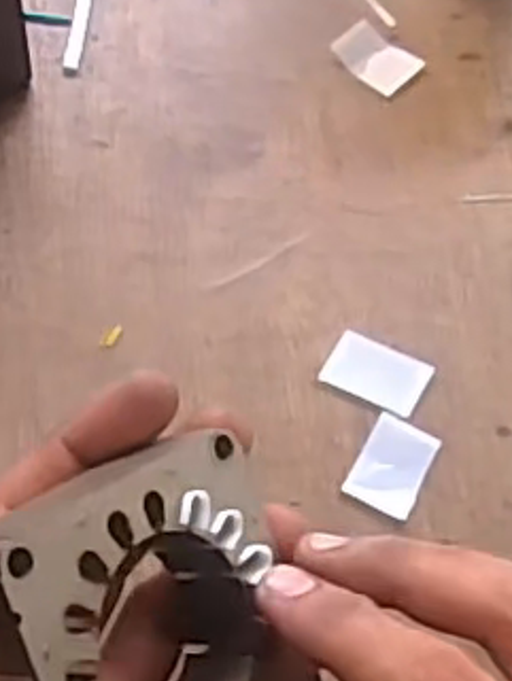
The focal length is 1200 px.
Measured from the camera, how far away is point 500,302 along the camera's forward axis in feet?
1.299

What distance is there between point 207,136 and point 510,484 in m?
0.155

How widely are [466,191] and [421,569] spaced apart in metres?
0.184

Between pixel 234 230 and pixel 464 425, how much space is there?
0.098 m

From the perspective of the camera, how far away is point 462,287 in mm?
397

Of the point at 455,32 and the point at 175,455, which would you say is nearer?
the point at 175,455

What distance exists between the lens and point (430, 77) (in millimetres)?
434

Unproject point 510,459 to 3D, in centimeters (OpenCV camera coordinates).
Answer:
(7.6, 3.6, 37.2)

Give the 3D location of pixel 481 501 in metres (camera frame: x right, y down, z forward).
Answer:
(0.066, 0.048, 0.365)

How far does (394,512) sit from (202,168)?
0.135 metres

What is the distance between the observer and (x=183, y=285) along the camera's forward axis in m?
0.391

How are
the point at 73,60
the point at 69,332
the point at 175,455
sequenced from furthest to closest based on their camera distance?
the point at 73,60 → the point at 69,332 → the point at 175,455

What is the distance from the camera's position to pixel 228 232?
0.400 metres

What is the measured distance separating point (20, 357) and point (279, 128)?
0.122m

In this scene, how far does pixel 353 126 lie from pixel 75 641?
0.240 metres

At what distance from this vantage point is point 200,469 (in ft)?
0.885

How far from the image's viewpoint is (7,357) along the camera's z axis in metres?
0.377

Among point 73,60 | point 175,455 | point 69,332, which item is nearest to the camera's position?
point 175,455

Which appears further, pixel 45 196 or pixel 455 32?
pixel 455 32

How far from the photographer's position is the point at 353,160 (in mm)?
416

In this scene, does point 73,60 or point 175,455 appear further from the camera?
point 73,60

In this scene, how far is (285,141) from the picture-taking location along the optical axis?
41.8 cm

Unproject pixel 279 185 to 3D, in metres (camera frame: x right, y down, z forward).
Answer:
(0.007, -0.052, 0.410)
